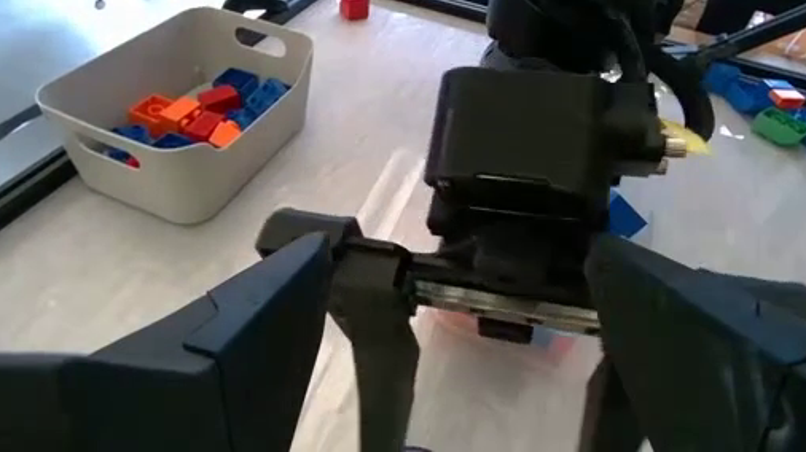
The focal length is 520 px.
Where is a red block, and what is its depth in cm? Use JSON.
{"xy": [222, 99], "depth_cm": 46.5}
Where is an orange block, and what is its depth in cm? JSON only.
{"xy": [225, 134], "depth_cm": 41.8}
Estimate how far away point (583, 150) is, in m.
0.13
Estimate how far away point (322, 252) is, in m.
0.10
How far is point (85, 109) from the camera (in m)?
0.41
